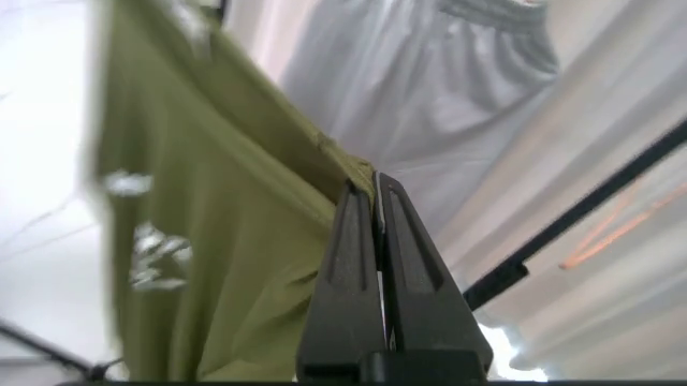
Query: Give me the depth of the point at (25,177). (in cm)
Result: 106.1 cm.
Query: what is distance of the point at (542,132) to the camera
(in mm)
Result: 1016 mm.
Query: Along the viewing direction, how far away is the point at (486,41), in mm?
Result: 477 mm.
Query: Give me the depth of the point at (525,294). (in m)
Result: 1.248 m.
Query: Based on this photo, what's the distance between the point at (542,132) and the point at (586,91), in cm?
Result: 14.9 cm.
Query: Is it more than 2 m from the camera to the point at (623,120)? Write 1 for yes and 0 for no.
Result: 0
